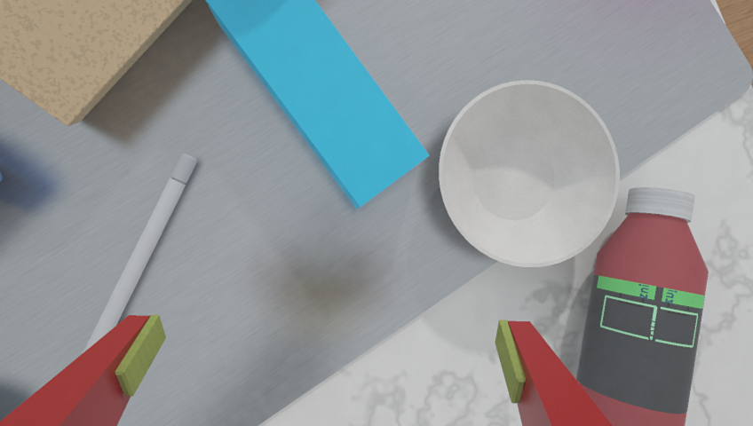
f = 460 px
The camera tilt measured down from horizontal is 84°.
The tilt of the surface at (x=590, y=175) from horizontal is 44°.
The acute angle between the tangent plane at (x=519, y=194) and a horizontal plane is 0°.
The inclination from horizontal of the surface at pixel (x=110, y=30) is 24°.
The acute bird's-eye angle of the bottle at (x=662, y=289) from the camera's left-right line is 79°.
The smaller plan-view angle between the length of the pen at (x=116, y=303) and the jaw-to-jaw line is 66°.
